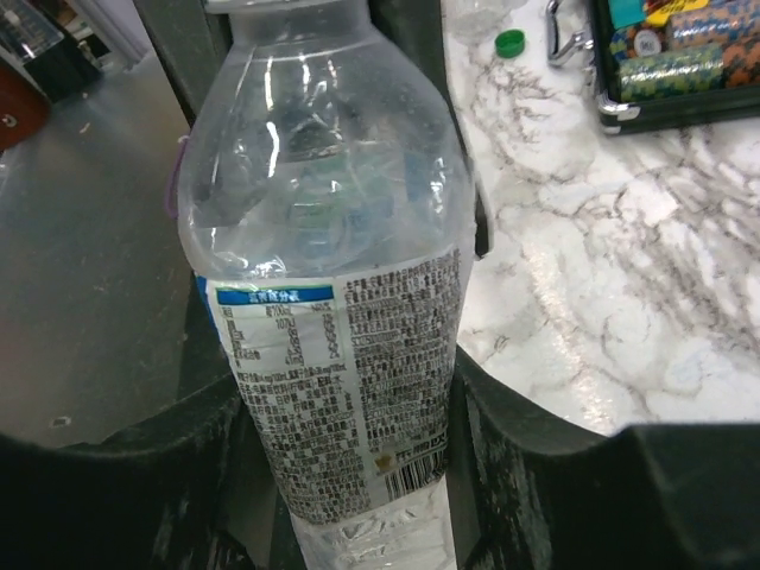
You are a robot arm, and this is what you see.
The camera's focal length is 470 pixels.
Q: The green cap at x=511, y=42 is the goal; which way does the bottle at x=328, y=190 move relative to the camera: farther or closer?
A: Farther
Q: Keeping the bottle where it is, which way must the green cap at x=511, y=42 be moved to reach it, right or left?
A: Left
Q: Is the bottle down or up from the green cap at x=511, y=42 as it appears in the image?
A: Down
